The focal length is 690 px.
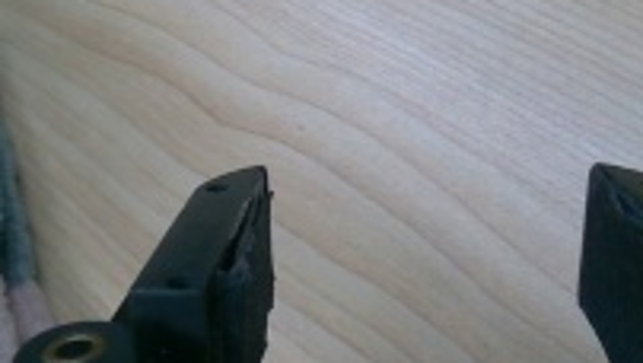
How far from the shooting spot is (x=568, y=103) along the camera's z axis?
0.573 feet

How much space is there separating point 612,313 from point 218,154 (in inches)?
4.93

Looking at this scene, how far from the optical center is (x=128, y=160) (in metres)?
0.200

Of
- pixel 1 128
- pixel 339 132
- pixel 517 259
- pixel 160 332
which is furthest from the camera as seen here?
pixel 1 128

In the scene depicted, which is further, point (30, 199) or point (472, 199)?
point (30, 199)

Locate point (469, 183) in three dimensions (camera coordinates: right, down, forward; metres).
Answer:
(0.037, 0.000, 0.173)

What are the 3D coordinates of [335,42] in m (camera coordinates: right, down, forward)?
(0.004, -0.040, 0.198)

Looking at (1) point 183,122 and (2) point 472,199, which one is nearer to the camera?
(2) point 472,199

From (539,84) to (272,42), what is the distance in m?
0.077

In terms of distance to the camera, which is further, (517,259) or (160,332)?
(517,259)

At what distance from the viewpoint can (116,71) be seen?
0.699 feet

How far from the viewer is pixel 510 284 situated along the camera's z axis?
0.527 ft

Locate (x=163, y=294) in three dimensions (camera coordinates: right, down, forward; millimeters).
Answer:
(-15, 11, 69)

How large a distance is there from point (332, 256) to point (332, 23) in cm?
7.0

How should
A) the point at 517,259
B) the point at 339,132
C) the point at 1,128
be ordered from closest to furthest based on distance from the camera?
the point at 517,259 → the point at 339,132 → the point at 1,128

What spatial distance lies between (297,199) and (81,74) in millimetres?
84

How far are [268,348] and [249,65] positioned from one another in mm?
82

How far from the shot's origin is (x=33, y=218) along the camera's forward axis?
200 mm

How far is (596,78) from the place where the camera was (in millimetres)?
175

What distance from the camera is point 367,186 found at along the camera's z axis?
0.587 ft

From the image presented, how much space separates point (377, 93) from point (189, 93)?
0.182ft

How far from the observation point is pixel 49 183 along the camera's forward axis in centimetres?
20.3

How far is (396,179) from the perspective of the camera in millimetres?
178
